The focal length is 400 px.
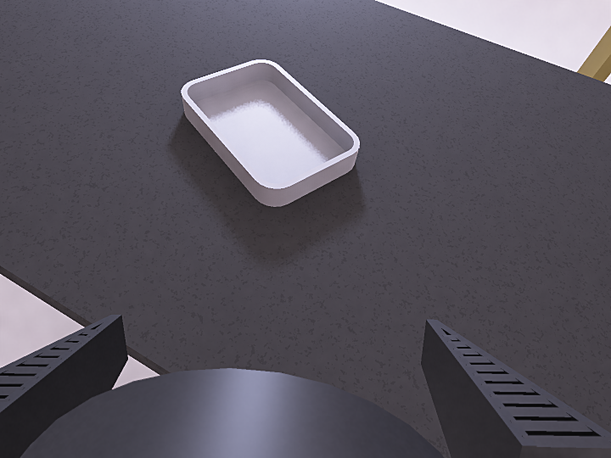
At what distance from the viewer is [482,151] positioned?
492 mm

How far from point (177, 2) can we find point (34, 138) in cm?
32.8

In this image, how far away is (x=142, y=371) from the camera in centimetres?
91.7

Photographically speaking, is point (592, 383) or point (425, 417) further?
point (592, 383)

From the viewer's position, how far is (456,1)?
7.067ft

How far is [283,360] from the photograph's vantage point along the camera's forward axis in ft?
1.06

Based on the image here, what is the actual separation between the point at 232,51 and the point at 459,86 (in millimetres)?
323

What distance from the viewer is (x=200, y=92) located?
48.1cm

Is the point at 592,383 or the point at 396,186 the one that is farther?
the point at 396,186

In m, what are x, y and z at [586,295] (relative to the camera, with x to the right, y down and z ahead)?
(0.271, 0.064, 0.387)

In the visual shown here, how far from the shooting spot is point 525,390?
0.280 feet

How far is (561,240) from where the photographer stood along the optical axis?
424 millimetres

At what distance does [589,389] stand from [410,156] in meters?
0.28

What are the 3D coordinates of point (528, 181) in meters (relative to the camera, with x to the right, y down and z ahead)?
(0.261, -0.056, 0.471)

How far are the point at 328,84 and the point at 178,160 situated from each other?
9.13 inches

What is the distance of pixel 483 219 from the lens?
0.43 m

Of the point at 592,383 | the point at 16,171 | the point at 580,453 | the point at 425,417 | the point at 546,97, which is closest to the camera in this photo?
the point at 580,453

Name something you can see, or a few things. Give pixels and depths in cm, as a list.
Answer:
- tray [270,131]: 47.0 cm
